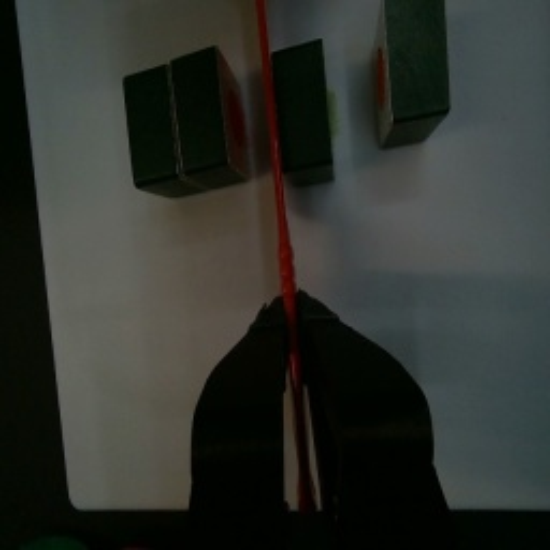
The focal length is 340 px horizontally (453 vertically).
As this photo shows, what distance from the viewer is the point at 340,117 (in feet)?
0.546

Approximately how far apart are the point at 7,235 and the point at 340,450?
231mm

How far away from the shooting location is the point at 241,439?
70mm

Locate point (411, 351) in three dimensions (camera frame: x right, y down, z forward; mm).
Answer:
(67, 28, 167)

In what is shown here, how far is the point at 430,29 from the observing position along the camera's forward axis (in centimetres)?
11.2

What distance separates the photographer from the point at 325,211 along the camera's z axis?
0.170 metres

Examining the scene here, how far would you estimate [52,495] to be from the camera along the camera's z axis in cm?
21.3

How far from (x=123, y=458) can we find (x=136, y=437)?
0.014 meters

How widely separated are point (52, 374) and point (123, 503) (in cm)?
7.4

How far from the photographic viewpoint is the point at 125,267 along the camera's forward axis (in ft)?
0.635

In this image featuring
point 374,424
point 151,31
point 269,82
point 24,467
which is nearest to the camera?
point 374,424

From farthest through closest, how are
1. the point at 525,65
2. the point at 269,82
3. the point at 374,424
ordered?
the point at 525,65 → the point at 269,82 → the point at 374,424

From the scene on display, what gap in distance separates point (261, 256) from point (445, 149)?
9.8cm

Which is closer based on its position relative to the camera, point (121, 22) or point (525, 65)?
point (525, 65)

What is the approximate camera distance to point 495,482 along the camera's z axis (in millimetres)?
163

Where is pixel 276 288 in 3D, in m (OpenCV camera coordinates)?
(-0.001, 0.005, 0.177)

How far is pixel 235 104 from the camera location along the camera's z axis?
154 mm

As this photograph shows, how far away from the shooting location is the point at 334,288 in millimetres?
172

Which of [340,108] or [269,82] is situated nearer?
[269,82]

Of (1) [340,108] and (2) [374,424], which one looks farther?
(1) [340,108]

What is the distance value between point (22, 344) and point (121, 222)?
92 mm

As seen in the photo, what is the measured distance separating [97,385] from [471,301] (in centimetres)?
21.0

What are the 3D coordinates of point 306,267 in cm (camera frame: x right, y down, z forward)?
(1.5, -0.3, 17.4)
